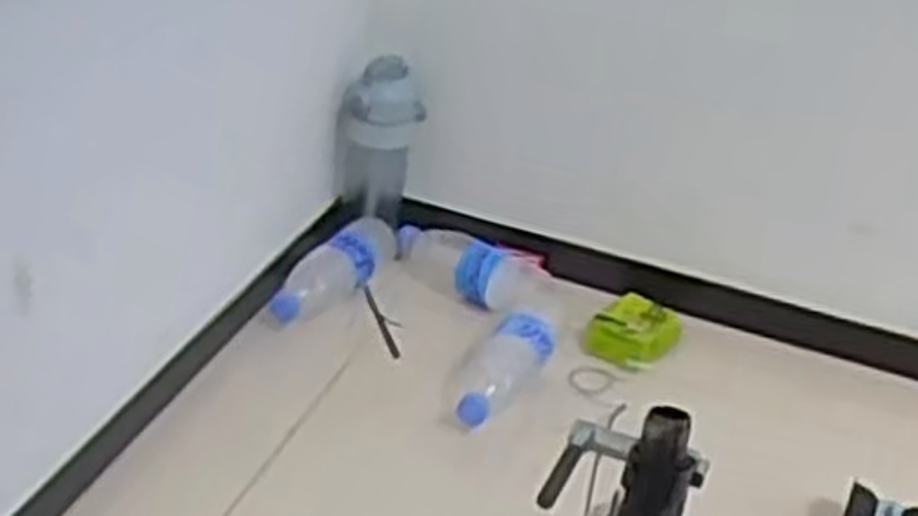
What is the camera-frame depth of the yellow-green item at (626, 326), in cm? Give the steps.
Opposite edges: (593, 314), (669, 352)
Real span across the view ≈ 9.5 cm
Span in pixels = √((669 - 593)² + (352 - 314)²) = 85 px
Focal length ≈ 1280 px
Distance = focal length · real span / span in pixels = 1280 · 9.5 / 85 = 143.1 cm
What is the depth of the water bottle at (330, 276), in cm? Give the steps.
Opposite edges: (273, 317), (391, 227)
Real span across the view ≈ 16.7 cm
Span in pixels = √((391 - 273)² + (317 - 227)²) = 148 px
Distance = focal length · real span / span in pixels = 1280 · 16.7 / 148 = 144.4 cm
